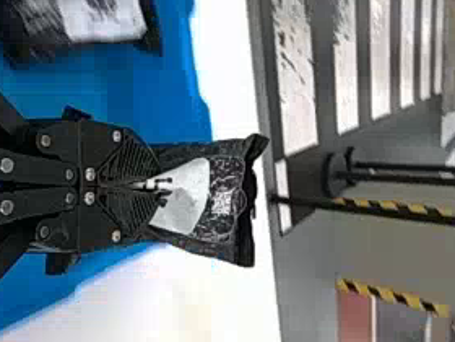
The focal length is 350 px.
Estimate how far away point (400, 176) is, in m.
2.298
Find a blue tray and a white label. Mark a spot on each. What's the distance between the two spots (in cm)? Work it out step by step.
Blue tray: at (134, 87), depth ≈ 34.9 cm
White label: at (101, 13), depth ≈ 28.4 cm
Gap in the image plane ≈ 4.1 cm
Depth gap = 34.9 - 28.4 = 6.5 cm
Total distance = √(gap in the image plane² + depth gap²) = √(4.1² + 6.5²) = 7.7 cm
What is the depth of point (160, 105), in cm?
34.8
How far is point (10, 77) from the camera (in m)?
0.271
